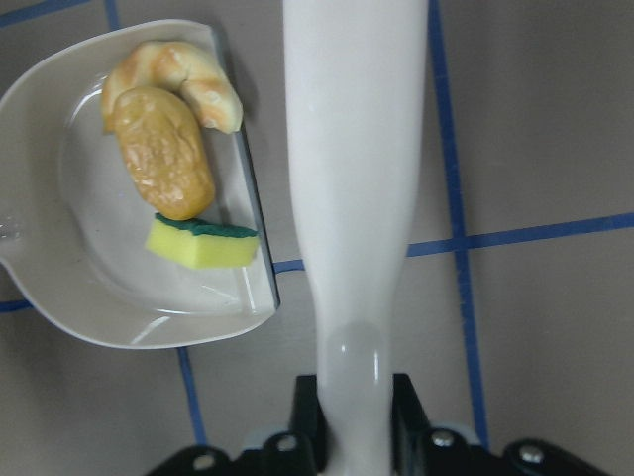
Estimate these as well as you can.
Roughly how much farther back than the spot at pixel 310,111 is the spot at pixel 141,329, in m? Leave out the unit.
0.245
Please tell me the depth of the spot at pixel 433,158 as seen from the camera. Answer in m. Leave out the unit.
0.334
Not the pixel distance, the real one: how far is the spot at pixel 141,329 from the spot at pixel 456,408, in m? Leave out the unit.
0.265
